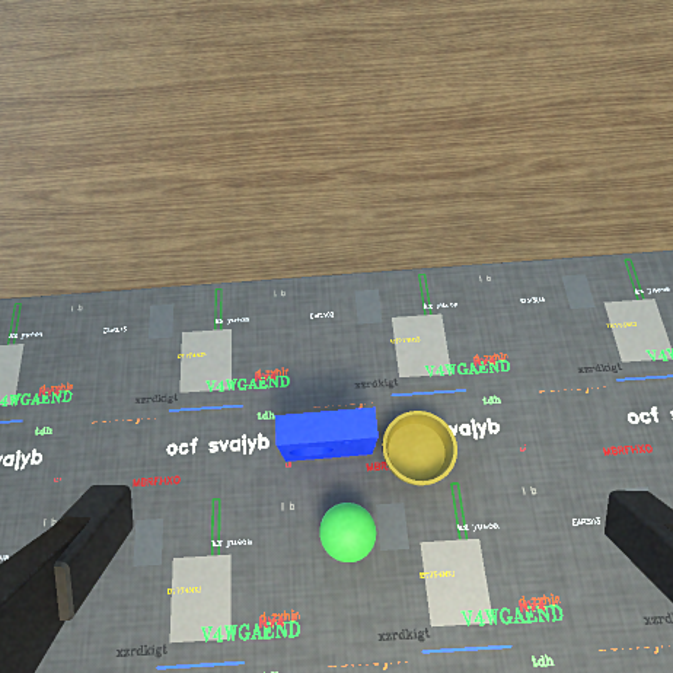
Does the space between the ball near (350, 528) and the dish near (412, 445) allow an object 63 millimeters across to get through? No.
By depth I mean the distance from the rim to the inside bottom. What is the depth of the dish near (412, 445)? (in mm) 18 millimeters.
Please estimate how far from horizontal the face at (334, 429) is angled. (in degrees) 0°.
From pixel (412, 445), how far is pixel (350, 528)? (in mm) 96 millimeters.
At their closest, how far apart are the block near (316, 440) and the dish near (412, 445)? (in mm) 7 millimeters.
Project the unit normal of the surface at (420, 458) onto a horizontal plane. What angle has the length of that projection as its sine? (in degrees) 0°.
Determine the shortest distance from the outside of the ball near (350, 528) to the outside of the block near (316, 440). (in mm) 39 millimeters.
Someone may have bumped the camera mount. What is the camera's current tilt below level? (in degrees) 67°.
